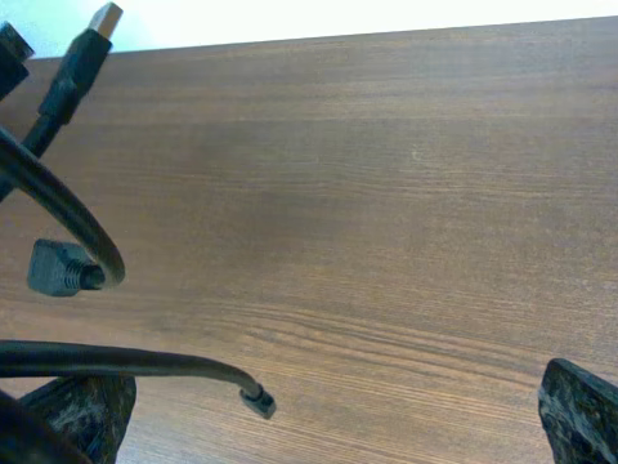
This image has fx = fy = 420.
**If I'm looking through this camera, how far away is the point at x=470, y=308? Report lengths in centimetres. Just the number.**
36.4

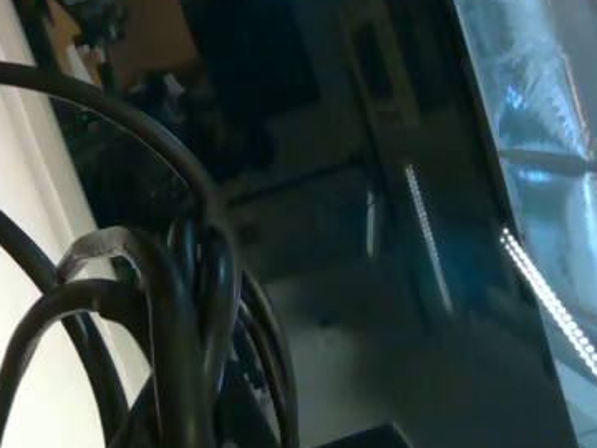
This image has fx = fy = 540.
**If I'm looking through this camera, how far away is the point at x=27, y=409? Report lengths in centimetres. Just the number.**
52.9

